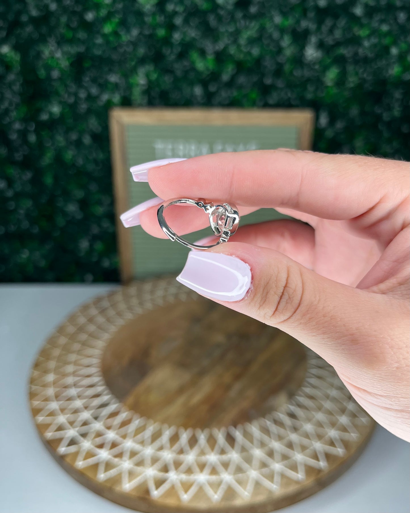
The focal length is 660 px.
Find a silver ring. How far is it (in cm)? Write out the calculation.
Location: (216, 220)
Opposite edges: (158, 219), (239, 221)
Apparent size = √((239 − 158)² + (221 − 219)²) = 81 px
True size ≈ 2.4 cm
Distance = focal length × true size ÷ apparent size = 660 × 2.4 ÷ 81 = 19.6 cm
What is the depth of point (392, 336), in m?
0.17
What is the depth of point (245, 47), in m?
0.27
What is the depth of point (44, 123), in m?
0.28
